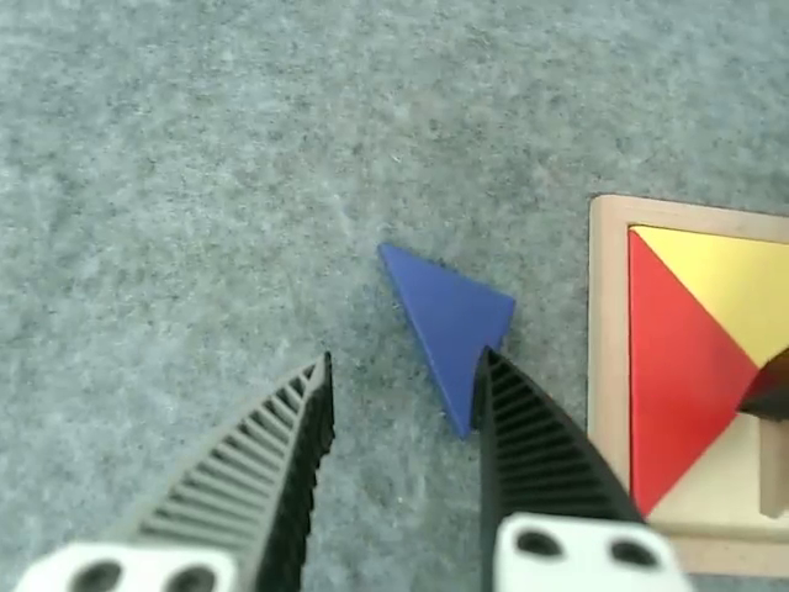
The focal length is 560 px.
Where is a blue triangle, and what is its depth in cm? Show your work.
Pixel: (450, 321)
Opposite edges: (422, 341), (514, 301)
Size in the image = sqrt((514 - 422)^2 + (341 - 301)^2) = 100 px
Physical size ≈ 3.3 cm
Distance = focal length * physical size / size in the image = 560 * 3.3 / 100 = 18.5 cm
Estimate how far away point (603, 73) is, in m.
0.216
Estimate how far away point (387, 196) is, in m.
0.193
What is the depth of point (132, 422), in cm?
16.6
